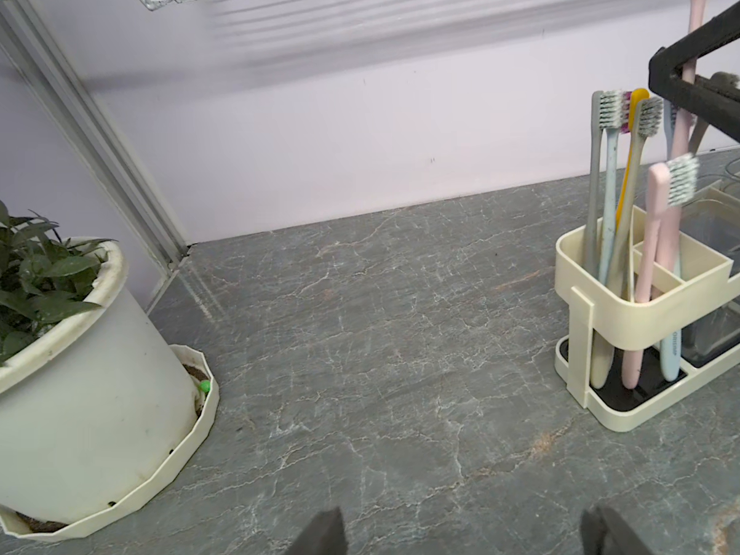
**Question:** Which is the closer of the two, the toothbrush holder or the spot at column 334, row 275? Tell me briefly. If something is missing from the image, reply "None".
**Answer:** Looks like the toothbrush holder.

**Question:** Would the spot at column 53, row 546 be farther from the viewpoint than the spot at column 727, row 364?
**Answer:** Yes.

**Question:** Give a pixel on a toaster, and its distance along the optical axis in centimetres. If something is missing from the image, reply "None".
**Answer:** None

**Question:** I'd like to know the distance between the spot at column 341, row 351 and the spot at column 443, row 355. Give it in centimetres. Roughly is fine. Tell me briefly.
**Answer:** ~10 centimetres

